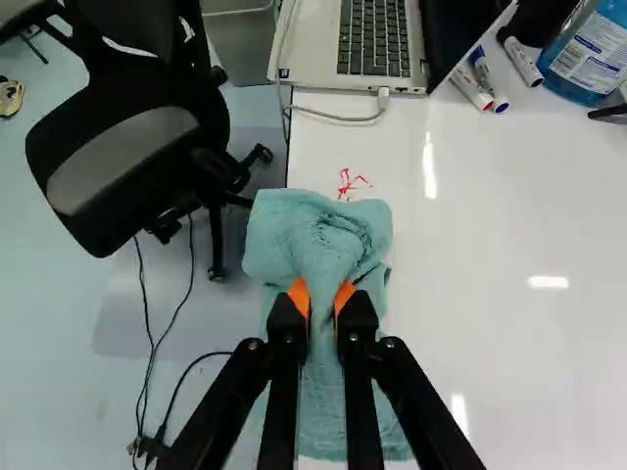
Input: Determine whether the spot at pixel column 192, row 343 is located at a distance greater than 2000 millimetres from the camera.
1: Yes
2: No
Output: 2
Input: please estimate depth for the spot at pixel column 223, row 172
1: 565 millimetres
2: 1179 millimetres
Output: 1
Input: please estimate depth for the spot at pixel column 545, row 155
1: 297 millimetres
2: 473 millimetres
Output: 1
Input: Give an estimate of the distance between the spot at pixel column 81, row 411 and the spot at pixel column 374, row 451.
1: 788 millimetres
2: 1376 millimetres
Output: 2
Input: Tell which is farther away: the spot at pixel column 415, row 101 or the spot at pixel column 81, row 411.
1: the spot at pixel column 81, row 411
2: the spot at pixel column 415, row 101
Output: 1
